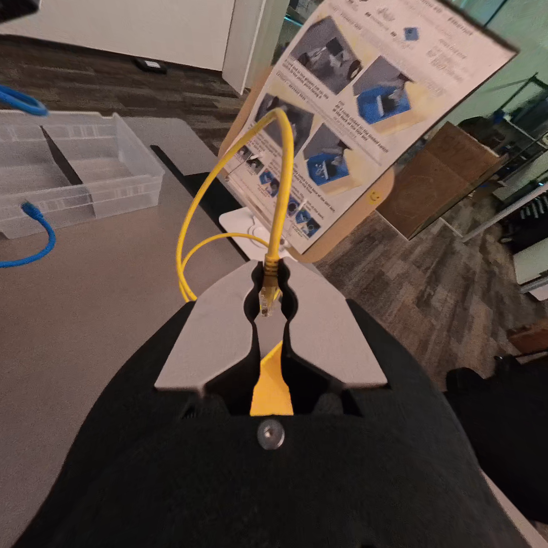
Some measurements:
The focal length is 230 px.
### I want to know how far the surface at (20,466) is from the camera. Answer in meters. Reply in plain English.
0.28 m from the camera.

### So how far away from us is the surface at (535,345) in this picture? Answer in meters. Reply in plain English.
About 2.12 m from the camera.

### farther from camera: the surface at (62,321) or the surface at (185,38)? Reply in plain English.
I'd go with the surface at (185,38).

